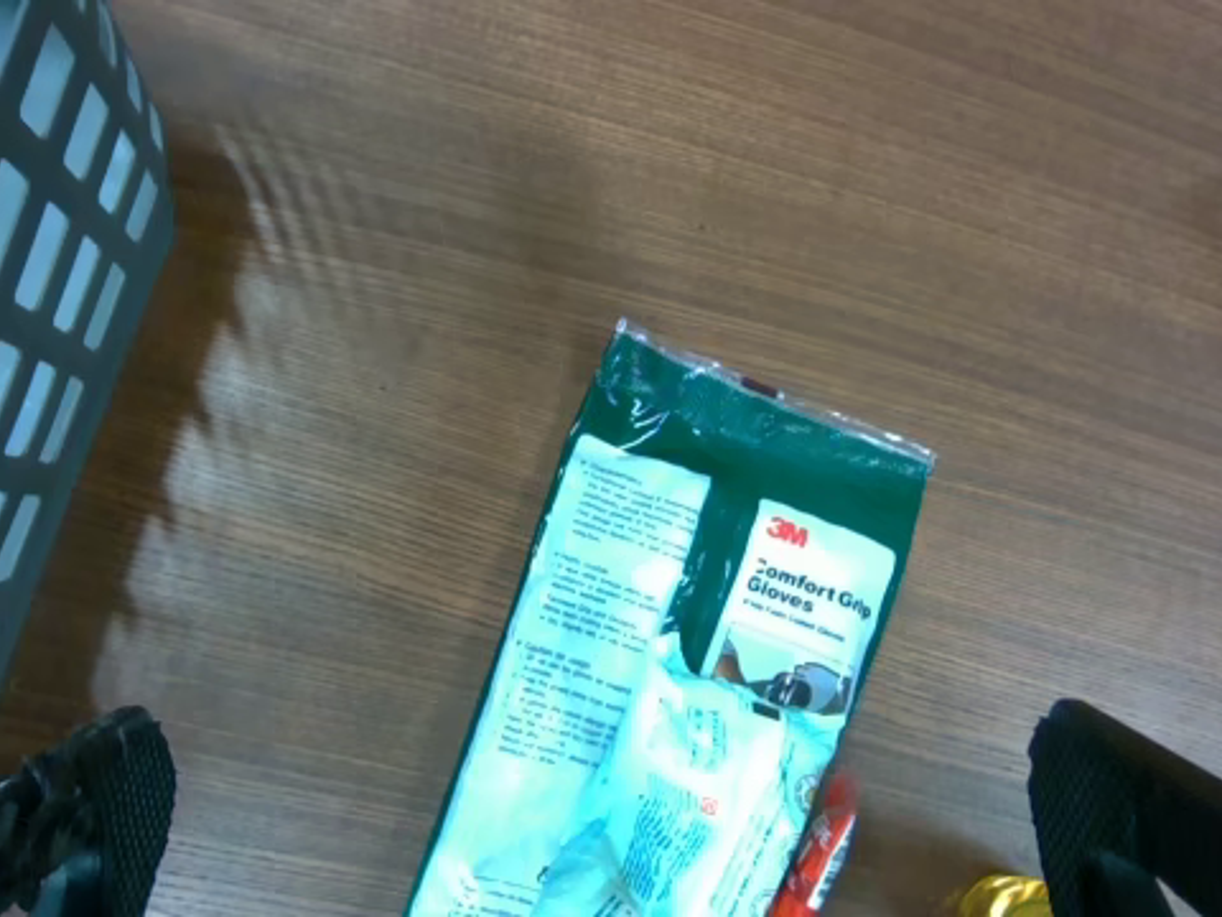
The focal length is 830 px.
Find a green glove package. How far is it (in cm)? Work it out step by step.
Pixel: (721, 538)
Opposite edges: (512, 616), (840, 728)
Size in the image = √((840 - 512)² + (728 - 616)²) = 347 px
Real size ≈ 12.4 cm
Distance from the camera = focal length × real size / size in the image = 830 × 12.4 / 347 = 29.7 cm
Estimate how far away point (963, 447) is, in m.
0.336
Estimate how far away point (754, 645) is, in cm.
29.8
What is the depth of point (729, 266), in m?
0.332
